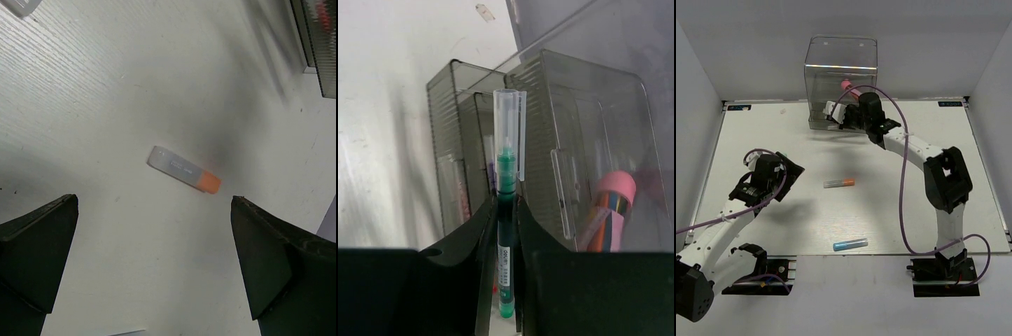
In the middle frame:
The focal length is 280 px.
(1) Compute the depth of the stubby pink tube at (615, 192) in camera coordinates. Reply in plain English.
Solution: From where the picture was taken, the stubby pink tube at (615, 192) is about 29.4 cm away.
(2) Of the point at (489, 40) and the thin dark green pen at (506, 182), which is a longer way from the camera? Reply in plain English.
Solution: When the point at (489, 40) and the thin dark green pen at (506, 182) are compared by camera distance, the farther is the point at (489, 40).
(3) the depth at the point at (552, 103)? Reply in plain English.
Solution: The point at (552, 103) appears at a camera distance of 22.2 cm.
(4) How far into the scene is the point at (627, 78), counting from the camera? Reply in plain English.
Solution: Measured from the camera, the point at (627, 78) is 32.6 cm away.
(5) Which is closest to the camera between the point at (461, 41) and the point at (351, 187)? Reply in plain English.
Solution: Weighing the point at (461, 41) against the point at (351, 187) for camera distance, the nearer is the point at (351, 187).
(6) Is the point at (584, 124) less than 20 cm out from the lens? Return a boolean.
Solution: false
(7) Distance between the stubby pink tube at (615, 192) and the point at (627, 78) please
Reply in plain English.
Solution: The stubby pink tube at (615, 192) and the point at (627, 78) are 14.1 cm apart.
